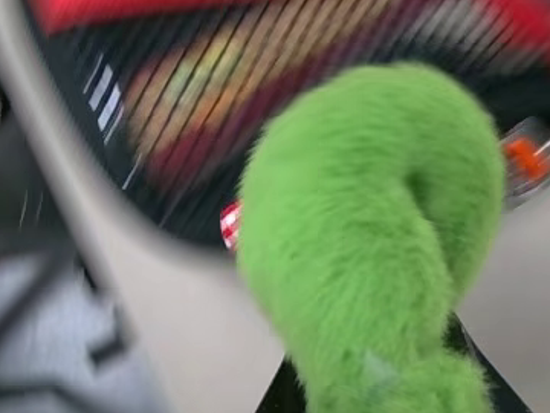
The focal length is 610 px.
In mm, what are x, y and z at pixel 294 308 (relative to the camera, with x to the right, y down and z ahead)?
(2, 11, 63)

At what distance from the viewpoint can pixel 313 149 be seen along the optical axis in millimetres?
69

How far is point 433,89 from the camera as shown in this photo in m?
0.076

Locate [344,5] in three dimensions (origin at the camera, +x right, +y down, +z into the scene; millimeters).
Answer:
(19, -53, 164)

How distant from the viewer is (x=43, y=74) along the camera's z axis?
17.8 centimetres

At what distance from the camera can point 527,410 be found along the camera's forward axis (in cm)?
6.5

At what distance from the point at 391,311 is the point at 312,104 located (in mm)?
28

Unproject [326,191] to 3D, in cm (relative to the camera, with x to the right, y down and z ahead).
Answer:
(0.6, -0.1, 6.6)

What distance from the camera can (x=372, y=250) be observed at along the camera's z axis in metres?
0.061

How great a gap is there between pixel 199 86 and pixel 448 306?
11.6 centimetres

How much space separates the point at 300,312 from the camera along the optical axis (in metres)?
0.062

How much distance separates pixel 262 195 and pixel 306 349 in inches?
0.75

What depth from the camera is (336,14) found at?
0.164 m

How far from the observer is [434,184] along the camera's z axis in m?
0.073

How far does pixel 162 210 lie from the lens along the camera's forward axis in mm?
166
